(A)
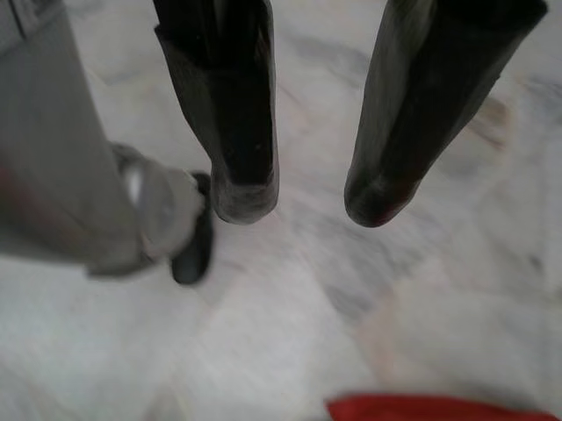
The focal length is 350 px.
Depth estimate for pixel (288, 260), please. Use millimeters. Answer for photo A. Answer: 592
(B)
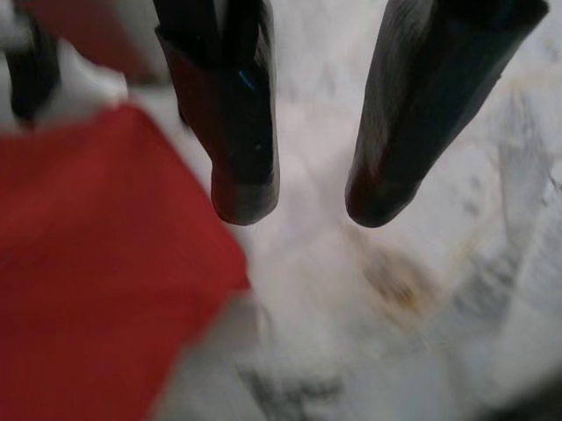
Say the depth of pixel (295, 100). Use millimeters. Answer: 614
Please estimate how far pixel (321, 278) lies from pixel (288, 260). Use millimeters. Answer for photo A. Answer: 64
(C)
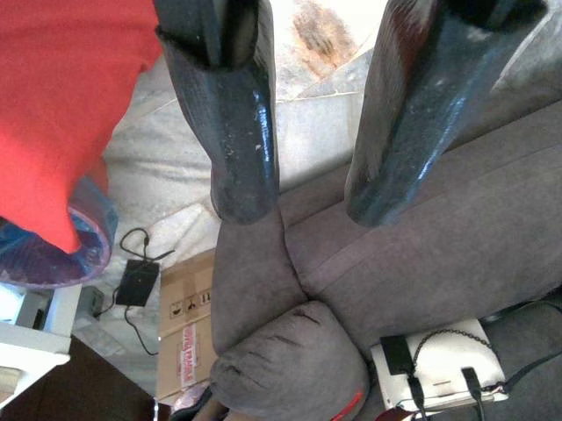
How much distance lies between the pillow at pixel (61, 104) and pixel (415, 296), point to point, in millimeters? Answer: 712
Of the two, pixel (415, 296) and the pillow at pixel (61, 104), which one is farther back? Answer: pixel (415, 296)
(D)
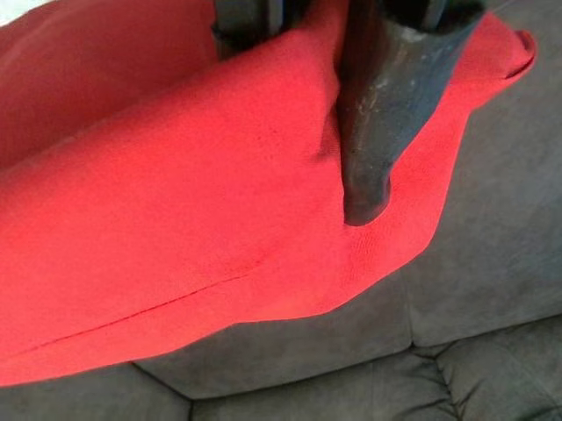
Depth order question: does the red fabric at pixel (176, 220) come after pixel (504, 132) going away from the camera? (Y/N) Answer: N
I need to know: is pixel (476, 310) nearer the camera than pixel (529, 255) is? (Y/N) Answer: N
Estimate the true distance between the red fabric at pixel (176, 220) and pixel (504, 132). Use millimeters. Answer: 402
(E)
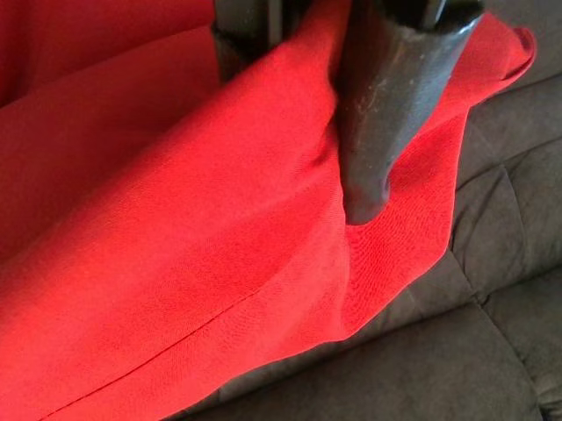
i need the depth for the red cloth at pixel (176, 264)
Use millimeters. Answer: 67
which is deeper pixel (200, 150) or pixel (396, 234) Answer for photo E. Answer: pixel (396, 234)
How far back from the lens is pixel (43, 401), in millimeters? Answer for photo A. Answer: 540
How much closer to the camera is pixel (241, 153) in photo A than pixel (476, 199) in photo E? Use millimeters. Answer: 551
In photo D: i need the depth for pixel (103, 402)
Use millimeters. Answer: 538
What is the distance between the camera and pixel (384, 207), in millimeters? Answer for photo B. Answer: 87
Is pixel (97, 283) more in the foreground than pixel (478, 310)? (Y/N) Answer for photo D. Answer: Y
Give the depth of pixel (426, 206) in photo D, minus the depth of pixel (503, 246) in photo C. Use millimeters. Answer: -583
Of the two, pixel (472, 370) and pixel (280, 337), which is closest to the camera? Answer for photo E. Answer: pixel (280, 337)
